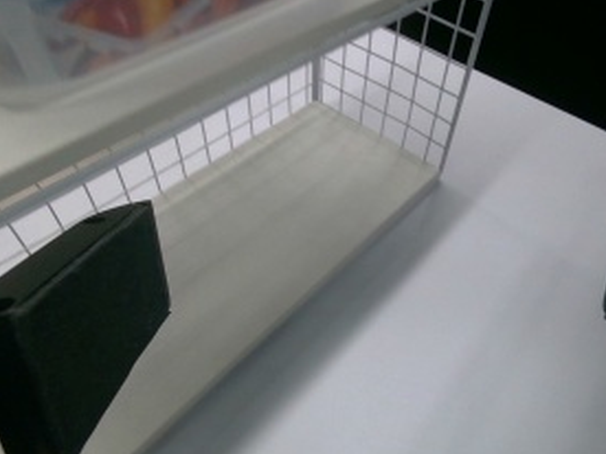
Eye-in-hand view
The range from the camera to the spot at pixel (x=192, y=327) is 317 mm.
Measured from the camera, the closer of the spot at pixel (x=178, y=198) and the spot at pixel (x=34, y=33) is the spot at pixel (x=34, y=33).
Between the spot at pixel (x=110, y=444) and the spot at pixel (x=306, y=336), the more distant from the lens is the spot at pixel (x=306, y=336).
